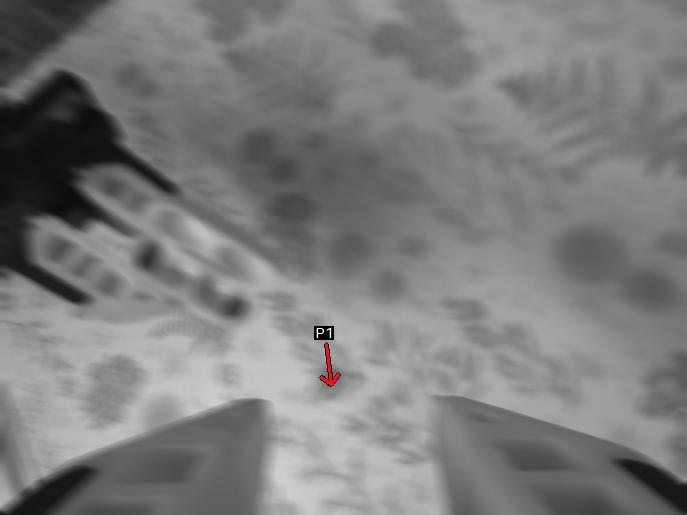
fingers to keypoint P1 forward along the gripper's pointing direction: 16.5 cm
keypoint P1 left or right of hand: left
